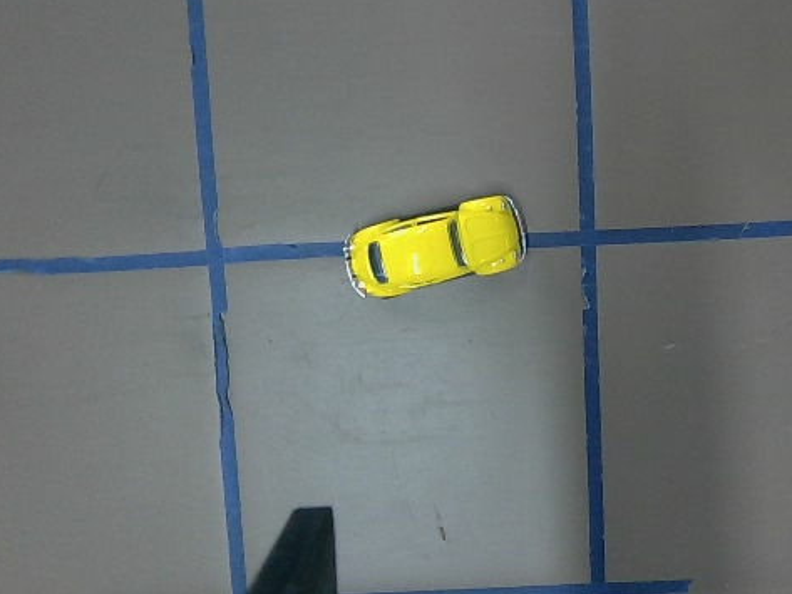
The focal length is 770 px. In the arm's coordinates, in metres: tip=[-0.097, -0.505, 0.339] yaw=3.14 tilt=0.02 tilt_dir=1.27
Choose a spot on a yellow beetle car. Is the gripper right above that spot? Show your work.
Yellow beetle car: pixel (394, 258)
Where the gripper would land: (528, 271)
Gap right in the image ≈ -0.083 m
Gap up in the image ≈ 0.012 m
Image right, in the arm's axes = (cos(yaw), sin(yaw)) = (cos(3.14), sin(3.14)) = (-1.000, 0.002)
Image up, in the arm's axes = (-sin(yaw), cos(yaw)) = (-0.002, -1.000)
Move = gap right × image right + gap up × image up = -0.083 × (-1.000, 0.002) + 0.012 × (-0.002, -1.000) = (0.083, -0.012) m
Target = tip + move = (-0.097, -0.505) + (0.083, -0.012) = (-0.014, -0.517) m
Length of the move = √(0.083² + (-0.012)²) = 0.084 m
Lined up (within 0.02 m)? 0.084 ≥ 0.02, so no
